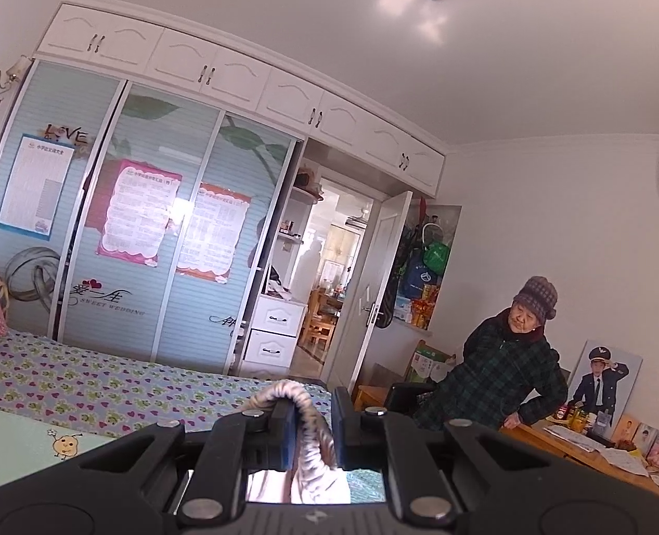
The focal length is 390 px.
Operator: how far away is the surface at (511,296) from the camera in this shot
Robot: 7.4 ft.
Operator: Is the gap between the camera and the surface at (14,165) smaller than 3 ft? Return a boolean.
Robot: False
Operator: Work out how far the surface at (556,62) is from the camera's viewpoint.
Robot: 4.9 ft.
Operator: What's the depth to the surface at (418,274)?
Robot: 10.0 ft.
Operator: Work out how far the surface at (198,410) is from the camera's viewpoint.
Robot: 4.1 ft.
